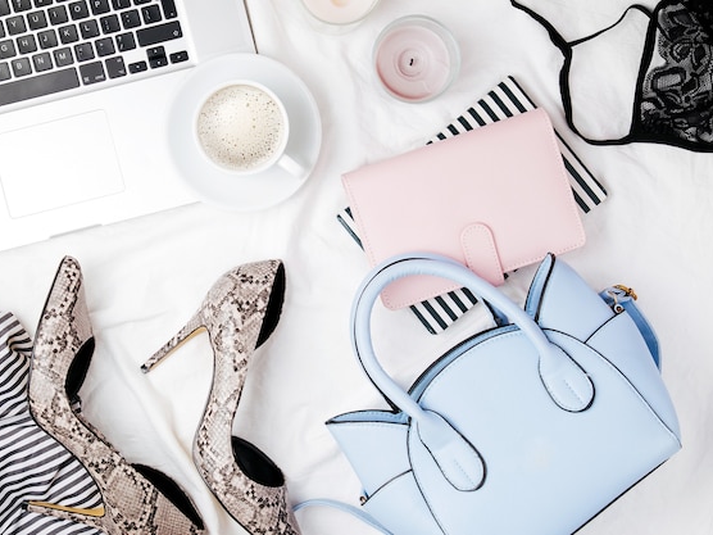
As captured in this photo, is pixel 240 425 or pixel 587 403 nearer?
pixel 587 403

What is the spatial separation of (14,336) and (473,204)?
0.48 m

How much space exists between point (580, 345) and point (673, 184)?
225 millimetres

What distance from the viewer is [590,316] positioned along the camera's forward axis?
671mm

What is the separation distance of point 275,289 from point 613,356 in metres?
0.33

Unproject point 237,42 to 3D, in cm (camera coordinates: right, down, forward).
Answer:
(-12, -22, 71)

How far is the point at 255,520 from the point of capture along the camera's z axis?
72cm

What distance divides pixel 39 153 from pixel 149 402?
0.27 metres

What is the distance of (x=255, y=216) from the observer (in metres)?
0.75

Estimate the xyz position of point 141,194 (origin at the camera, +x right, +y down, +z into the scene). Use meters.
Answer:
(-0.21, -0.07, 0.72)

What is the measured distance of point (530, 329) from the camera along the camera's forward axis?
0.64 metres

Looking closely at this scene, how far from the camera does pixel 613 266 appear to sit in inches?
30.2

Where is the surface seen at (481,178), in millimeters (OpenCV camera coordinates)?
(123, -87, 713)

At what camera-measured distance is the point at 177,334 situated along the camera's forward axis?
751mm

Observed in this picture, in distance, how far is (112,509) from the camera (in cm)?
73

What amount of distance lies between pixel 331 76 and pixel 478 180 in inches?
7.3

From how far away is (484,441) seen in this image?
2.16 ft

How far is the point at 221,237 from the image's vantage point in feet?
2.47

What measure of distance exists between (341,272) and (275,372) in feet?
0.42
